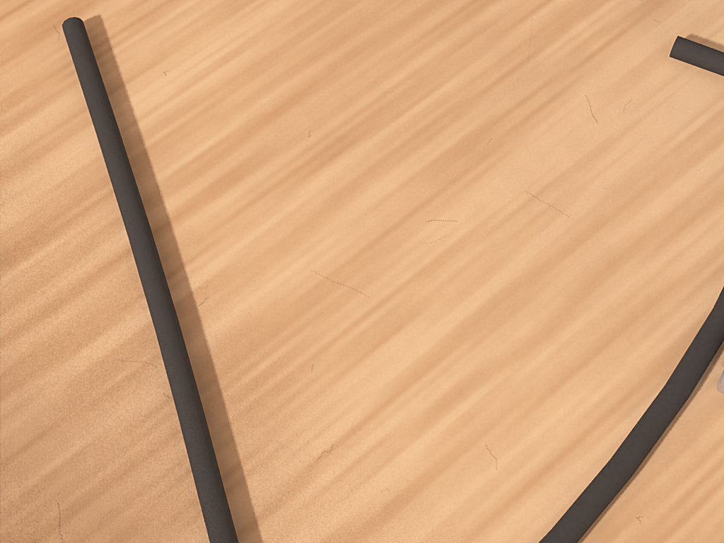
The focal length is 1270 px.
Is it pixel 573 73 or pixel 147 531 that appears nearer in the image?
pixel 147 531

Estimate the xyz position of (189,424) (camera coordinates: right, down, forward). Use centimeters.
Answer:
(-4.3, 3.8, 31.5)

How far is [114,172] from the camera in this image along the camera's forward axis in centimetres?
35.5

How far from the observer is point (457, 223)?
352 millimetres

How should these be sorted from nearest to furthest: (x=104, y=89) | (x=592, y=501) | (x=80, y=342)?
(x=592, y=501), (x=80, y=342), (x=104, y=89)

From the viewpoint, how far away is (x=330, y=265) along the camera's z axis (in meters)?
0.346

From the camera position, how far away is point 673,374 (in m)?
0.322

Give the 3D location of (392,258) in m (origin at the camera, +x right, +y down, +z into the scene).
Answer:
(0.008, -0.004, 0.347)

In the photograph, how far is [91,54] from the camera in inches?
14.89

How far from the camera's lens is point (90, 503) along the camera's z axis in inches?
12.25

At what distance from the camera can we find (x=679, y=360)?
0.330 metres

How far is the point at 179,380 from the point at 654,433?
4.67 inches

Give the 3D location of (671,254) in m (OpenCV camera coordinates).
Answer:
(0.084, -0.005, 0.346)

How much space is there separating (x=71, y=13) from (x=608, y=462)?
0.213m

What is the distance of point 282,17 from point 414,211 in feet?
0.269

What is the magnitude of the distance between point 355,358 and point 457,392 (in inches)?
1.10

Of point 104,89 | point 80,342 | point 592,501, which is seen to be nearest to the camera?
point 592,501

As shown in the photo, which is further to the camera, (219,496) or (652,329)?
(652,329)

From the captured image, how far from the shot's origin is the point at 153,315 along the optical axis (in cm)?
33.2

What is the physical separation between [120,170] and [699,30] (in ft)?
0.587

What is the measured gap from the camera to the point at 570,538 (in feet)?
0.980

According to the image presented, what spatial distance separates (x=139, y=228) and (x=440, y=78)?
0.101 metres

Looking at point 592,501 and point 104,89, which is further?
point 104,89
